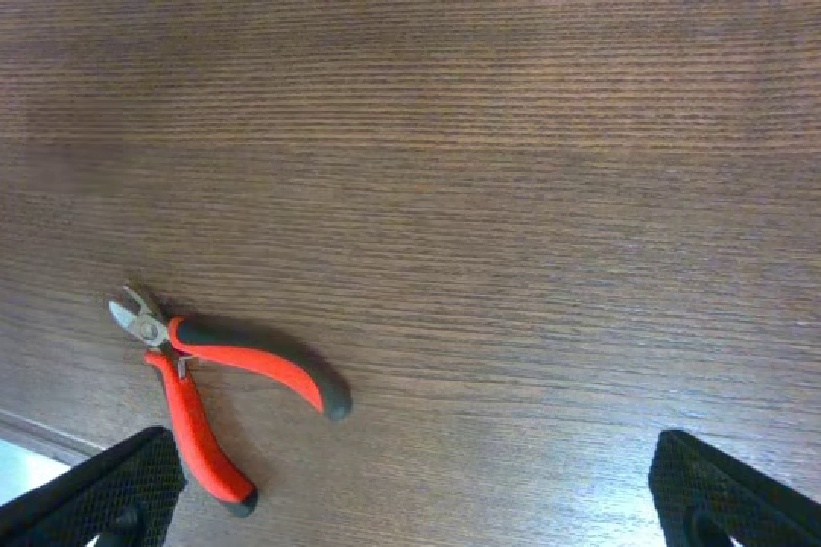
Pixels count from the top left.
Moving straight along its axis, the tool tip reaches the level of the pliers at x=177, y=339 after 10.0 cm.
The lateral offset of the pliers at x=177, y=339 from the gripper fingertips is 9.7 cm to the left.
